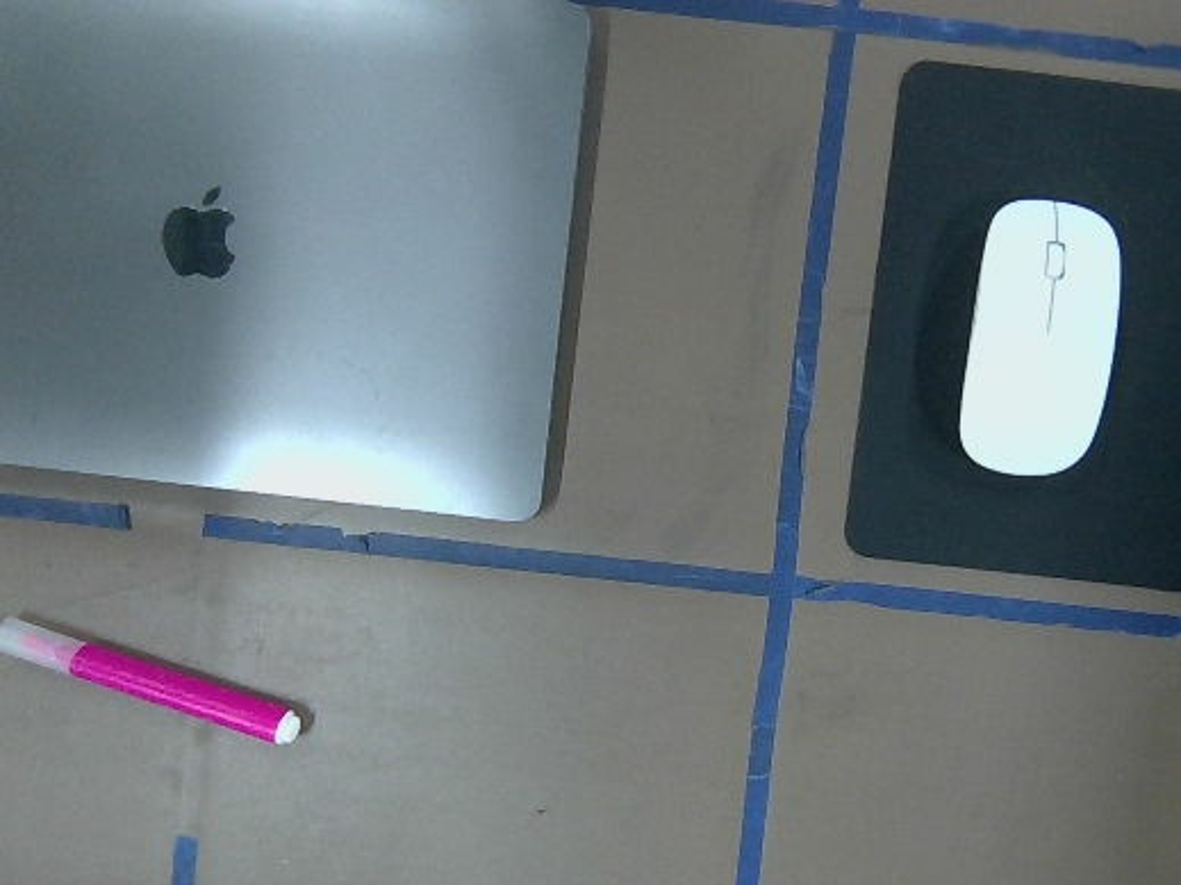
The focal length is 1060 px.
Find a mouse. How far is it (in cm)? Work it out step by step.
Location: (1047, 294)
Endpoints: (1022, 477), (1062, 200)
Span in the image = √((1062 − 1022)² + (477 − 200)²) = 280 px
Actual span ≈ 11.3 cm
Depth = focal length × actual span / span in the image = 1060 × 11.3 / 280 = 42.8 cm
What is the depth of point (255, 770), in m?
0.462
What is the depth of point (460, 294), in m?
0.441
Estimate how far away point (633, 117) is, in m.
0.443
